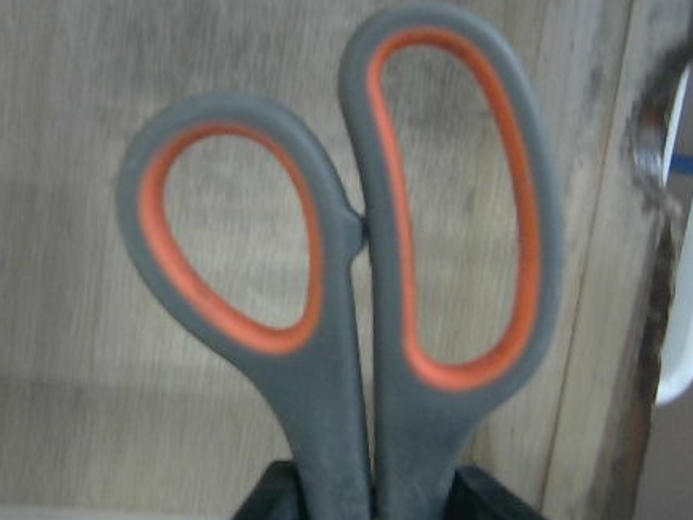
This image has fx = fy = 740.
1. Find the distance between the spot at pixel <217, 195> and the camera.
Around 241mm.
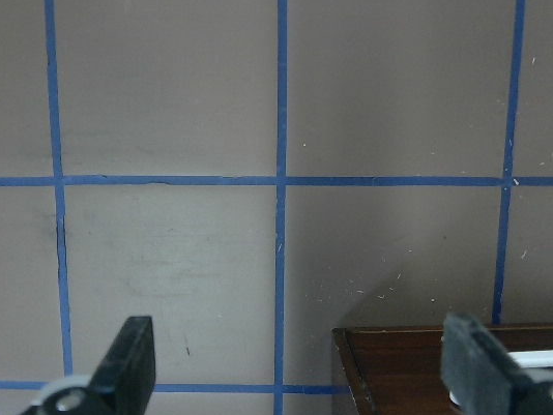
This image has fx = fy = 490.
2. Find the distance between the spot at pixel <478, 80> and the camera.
Around 507mm.
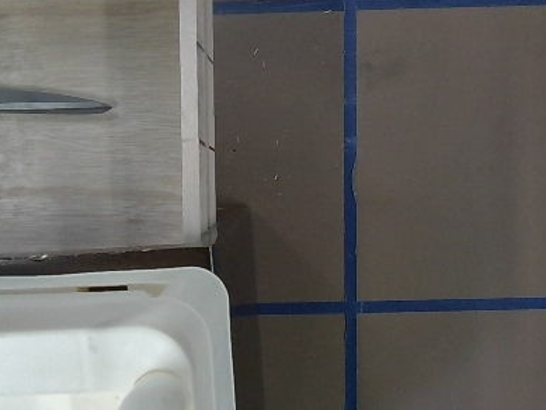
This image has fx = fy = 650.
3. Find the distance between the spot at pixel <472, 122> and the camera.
Around 512mm.
